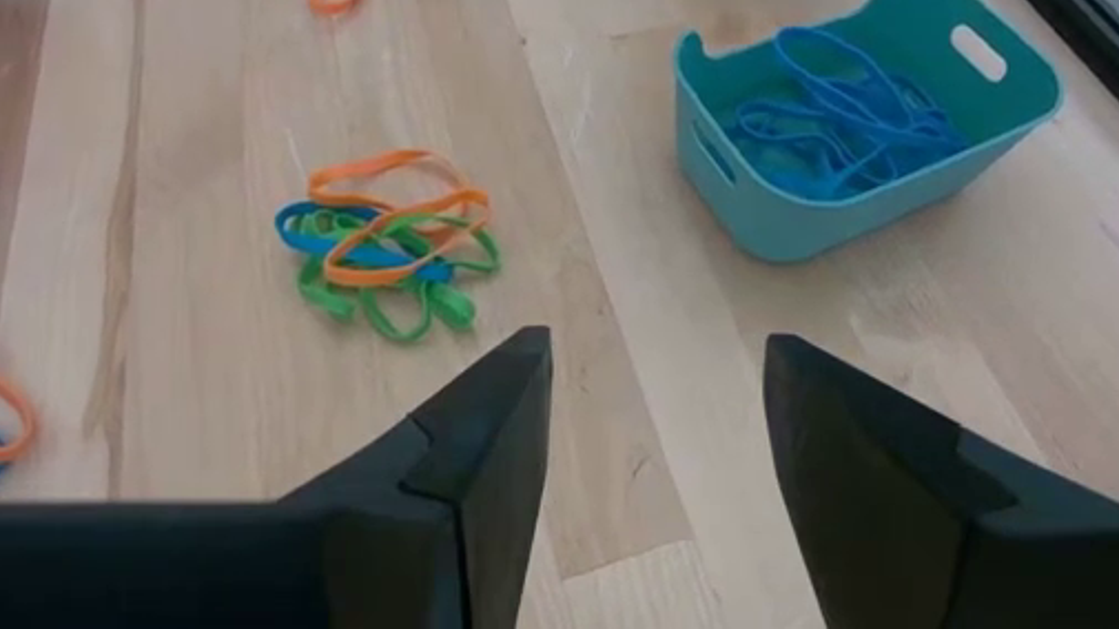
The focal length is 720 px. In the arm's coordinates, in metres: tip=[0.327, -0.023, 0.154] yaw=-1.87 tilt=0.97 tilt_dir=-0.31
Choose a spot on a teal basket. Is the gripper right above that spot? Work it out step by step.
Teal basket: pixel (783, 227)
Spot straight below the gripper: (625, 565)
Offset right in the image ≈ 0.061 m
Offset up in the image ≈ 0.113 m
Image right, in the arm's axes = (cos(yaw), sin(yaw)) = (cos(-1.87), sin(-1.87)) = (-0.295, -0.956)
Image up, in the arm's axes = (-sin(yaw), cos(yaw)) = (0.956, -0.295)
Move = offset right · image right + offset up · image up = 0.061 · (-0.295, -0.956) + 0.113 · (0.956, -0.295) = (0.090, -0.092) m
Goal = tip + move = (0.327, -0.023) + (0.090, -0.092) = (0.417, -0.115) m
Distance to move = √(0.090² + (-0.092)²) = 0.129 m
Lined up (within 0.02 m)? 0.129 ≥ 0.02, so no
